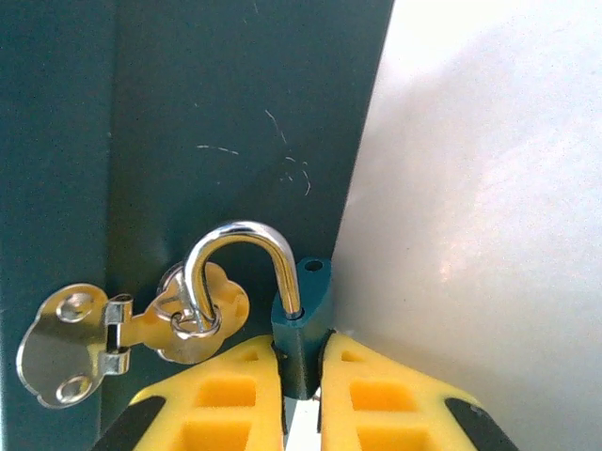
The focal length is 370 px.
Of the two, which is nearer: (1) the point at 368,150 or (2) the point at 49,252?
(2) the point at 49,252

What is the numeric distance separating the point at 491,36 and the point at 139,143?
71 mm

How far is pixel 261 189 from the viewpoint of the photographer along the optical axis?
89 mm

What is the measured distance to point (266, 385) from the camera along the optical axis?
0.068 metres

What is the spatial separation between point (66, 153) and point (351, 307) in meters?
0.074

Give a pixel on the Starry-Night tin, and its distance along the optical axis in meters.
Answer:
(188, 114), 0.075 meters

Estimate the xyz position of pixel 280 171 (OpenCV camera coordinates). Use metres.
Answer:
(-0.004, -0.013, 0.090)

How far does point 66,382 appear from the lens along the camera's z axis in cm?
7.4

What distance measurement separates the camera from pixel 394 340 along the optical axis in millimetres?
89

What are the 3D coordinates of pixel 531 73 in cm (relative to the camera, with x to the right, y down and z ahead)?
(4.2, -2.7, 6.5)

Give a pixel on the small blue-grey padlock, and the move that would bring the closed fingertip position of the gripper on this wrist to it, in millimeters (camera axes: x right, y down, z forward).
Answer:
(303, 310), offset (0, -14, -10)

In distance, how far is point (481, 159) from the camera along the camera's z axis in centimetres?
7.2

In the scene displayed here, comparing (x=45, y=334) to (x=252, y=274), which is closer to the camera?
(x=45, y=334)

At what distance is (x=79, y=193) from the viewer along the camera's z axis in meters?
0.069

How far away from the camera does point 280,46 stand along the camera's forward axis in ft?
0.263

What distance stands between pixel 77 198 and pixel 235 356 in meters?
0.045

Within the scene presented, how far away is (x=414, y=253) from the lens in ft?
0.276
